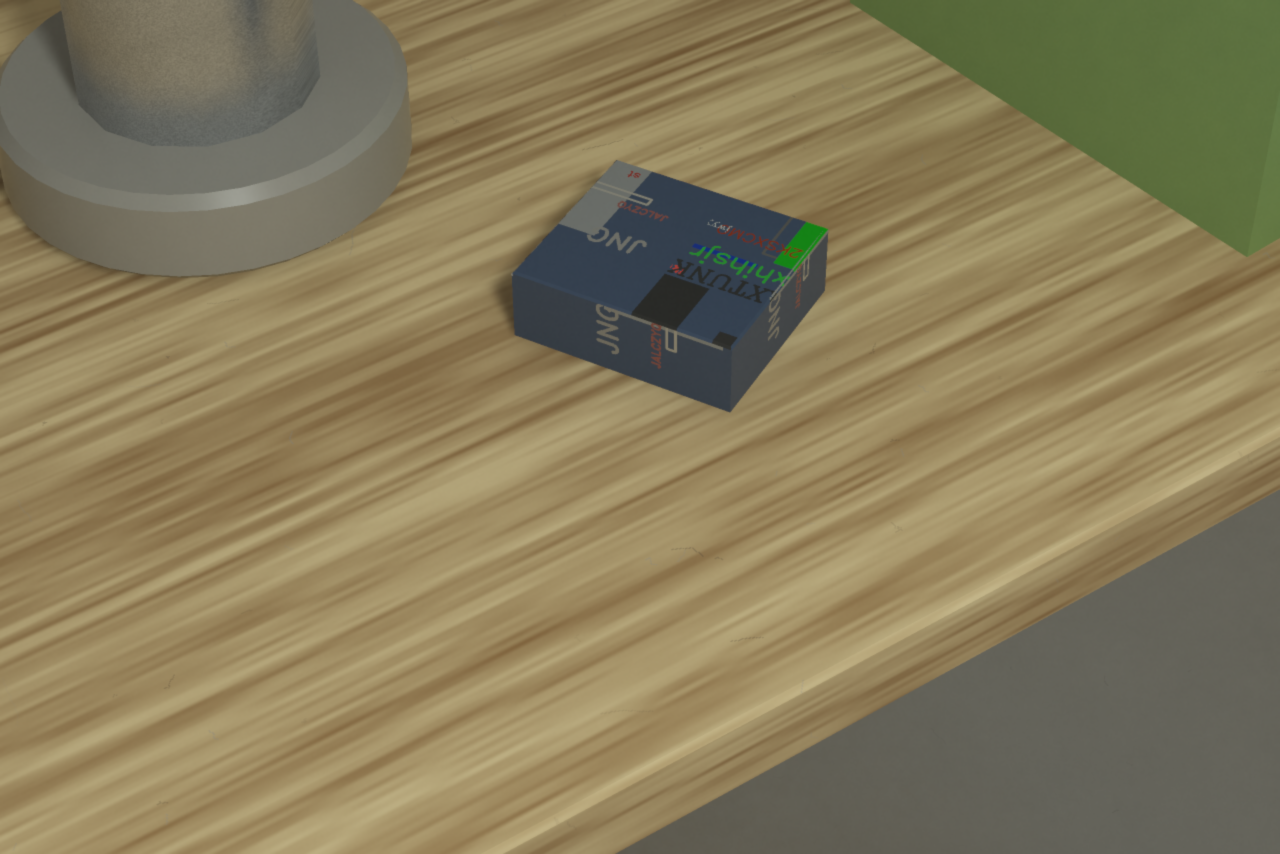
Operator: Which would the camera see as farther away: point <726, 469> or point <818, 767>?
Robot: point <818, 767>
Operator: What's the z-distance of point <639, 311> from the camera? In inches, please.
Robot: 32 inches
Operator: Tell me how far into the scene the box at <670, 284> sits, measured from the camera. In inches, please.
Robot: 32 inches
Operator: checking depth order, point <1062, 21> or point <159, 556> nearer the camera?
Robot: point <159, 556>
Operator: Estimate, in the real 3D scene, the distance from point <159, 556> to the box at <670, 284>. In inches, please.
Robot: 7 inches
